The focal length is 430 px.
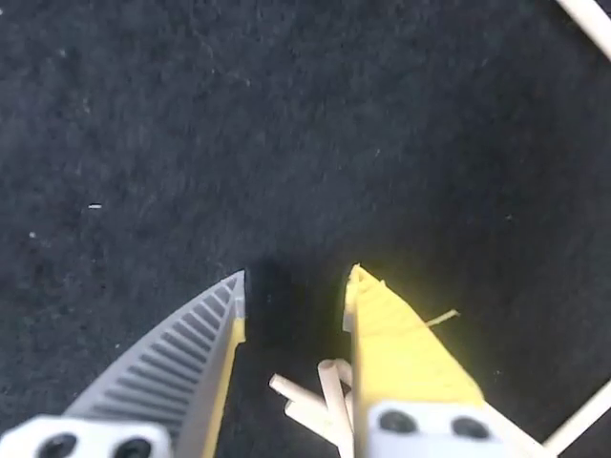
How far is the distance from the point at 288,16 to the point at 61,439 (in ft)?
0.335

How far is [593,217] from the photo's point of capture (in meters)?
0.134

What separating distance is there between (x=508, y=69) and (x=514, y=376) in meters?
0.098

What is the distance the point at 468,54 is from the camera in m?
0.117

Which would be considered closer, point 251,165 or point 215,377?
point 215,377

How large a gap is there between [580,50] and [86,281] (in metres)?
0.152

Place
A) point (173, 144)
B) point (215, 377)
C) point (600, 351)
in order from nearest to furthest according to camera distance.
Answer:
1. point (215, 377)
2. point (173, 144)
3. point (600, 351)

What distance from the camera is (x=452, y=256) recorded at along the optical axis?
5.22 inches

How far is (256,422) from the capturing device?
14.0 centimetres

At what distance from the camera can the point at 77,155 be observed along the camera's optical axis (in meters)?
0.114

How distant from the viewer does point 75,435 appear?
0.227 ft

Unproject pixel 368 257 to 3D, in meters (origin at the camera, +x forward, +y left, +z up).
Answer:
(0.130, -0.022, -0.010)

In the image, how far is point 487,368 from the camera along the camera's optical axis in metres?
0.144

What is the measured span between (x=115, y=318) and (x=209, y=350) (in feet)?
0.150

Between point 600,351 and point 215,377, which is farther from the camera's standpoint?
point 600,351

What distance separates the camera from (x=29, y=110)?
11.0 cm

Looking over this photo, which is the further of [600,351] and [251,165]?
[600,351]

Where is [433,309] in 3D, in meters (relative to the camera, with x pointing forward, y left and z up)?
(0.137, -0.044, -0.027)

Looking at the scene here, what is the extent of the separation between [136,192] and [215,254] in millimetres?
27

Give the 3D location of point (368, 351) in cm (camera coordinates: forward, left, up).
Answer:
(9.4, -1.6, -2.8)

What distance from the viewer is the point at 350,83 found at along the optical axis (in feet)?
0.380

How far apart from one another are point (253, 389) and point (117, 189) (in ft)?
0.240

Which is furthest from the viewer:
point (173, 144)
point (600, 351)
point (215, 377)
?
point (600, 351)
